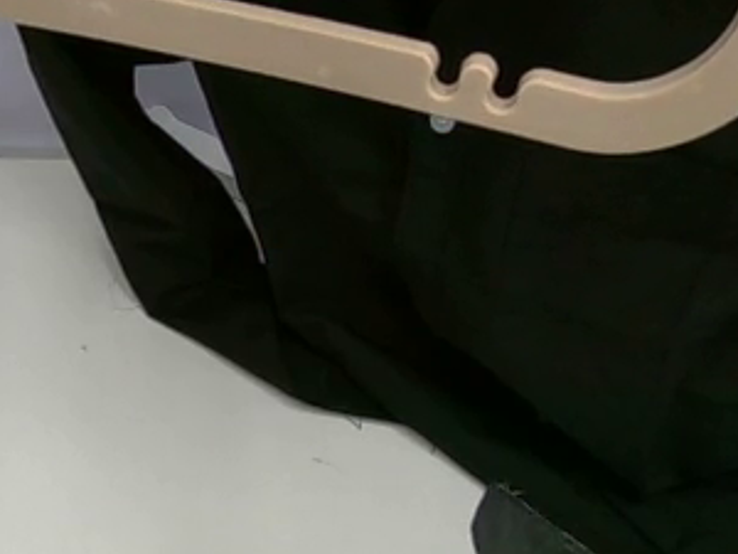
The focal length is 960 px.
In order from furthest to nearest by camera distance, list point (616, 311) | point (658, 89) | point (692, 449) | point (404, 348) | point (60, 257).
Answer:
point (60, 257)
point (404, 348)
point (692, 449)
point (616, 311)
point (658, 89)

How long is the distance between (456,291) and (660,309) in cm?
9.9

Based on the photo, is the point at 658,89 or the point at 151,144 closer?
the point at 658,89

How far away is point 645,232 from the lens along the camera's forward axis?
1.433 ft

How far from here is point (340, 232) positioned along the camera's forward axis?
533 millimetres

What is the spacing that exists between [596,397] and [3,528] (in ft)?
1.03

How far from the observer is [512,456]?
0.55 meters

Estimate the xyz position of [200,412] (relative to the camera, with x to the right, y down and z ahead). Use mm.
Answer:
(-100, 80, 561)

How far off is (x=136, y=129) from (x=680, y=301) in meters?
0.30

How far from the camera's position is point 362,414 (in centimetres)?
57.8

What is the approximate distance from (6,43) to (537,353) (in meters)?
0.43

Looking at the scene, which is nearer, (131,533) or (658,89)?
(658,89)

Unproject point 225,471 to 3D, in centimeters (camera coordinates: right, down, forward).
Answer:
(-8.2, 11.0, 53.3)

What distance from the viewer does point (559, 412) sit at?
1.680ft

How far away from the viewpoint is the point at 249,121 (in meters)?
0.50

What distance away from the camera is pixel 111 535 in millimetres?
490

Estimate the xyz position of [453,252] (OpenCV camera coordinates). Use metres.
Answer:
(0.040, -0.011, 0.492)

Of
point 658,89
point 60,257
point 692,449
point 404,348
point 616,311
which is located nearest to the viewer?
point 658,89

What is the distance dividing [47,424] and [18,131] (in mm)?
281

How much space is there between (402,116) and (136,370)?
0.23m

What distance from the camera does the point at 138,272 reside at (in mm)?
594

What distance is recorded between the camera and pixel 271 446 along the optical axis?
55.3 cm

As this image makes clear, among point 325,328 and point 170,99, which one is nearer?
point 325,328
